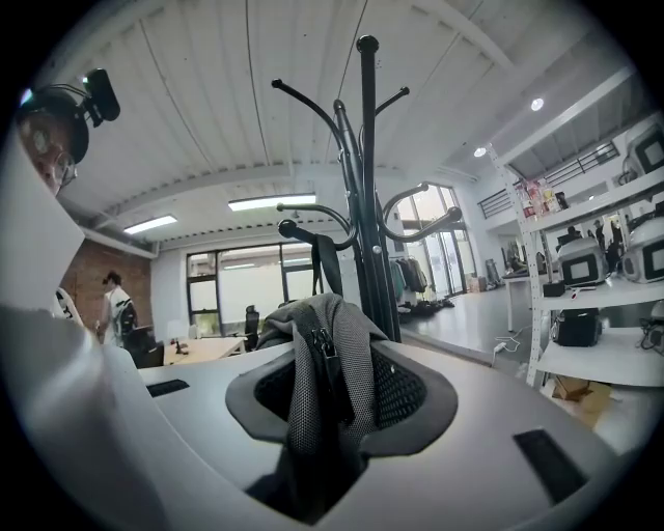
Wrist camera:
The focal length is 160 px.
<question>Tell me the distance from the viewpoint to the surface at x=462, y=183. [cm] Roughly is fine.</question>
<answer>around 452 cm</answer>
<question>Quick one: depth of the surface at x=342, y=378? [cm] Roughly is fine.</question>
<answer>around 8 cm</answer>
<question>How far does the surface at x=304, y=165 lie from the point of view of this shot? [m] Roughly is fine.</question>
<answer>around 1.74 m</answer>
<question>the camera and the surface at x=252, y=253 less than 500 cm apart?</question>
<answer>yes</answer>
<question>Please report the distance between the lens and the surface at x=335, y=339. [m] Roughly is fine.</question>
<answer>around 0.10 m</answer>
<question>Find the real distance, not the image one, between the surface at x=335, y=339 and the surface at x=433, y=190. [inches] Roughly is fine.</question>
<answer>around 238 in</answer>
